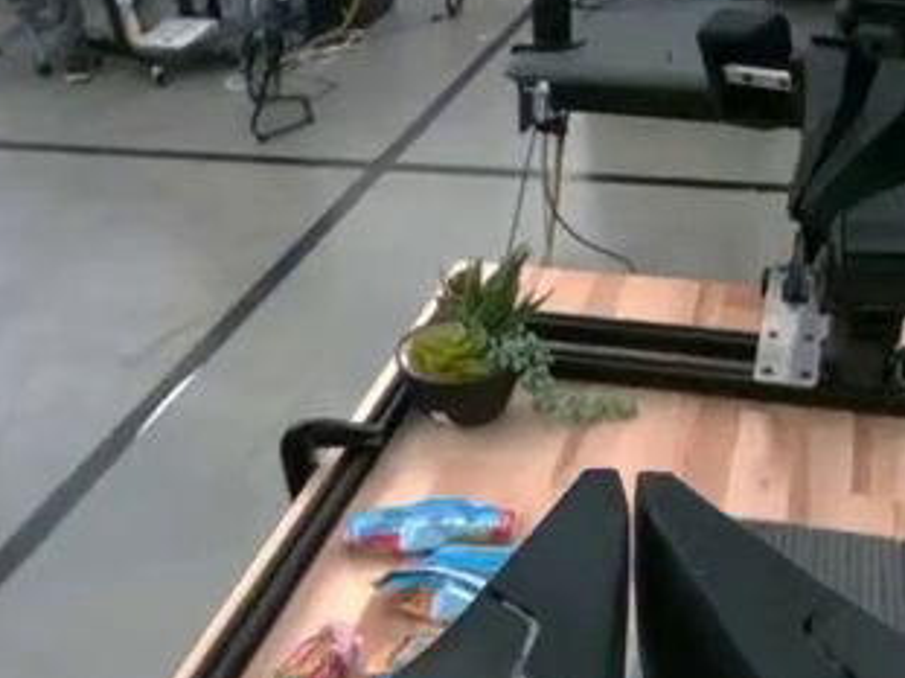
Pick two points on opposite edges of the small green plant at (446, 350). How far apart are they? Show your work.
Actual size ≈ 6.2 cm
Edges: (408, 350), (487, 350)
Size in pixels = 487 - 408 = 79 px
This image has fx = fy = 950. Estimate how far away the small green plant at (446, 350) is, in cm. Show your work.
Depth = focal length · actual size / size in pixels = 950 · 6.2 / 79 = 74.6 cm
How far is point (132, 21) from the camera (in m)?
4.314
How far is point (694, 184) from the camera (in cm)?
302.1
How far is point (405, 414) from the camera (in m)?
0.793
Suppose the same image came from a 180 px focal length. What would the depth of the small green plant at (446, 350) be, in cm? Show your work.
Depth = focal length · actual size / size in pixels = 180 · 6.2 / 79 = 14.1 cm
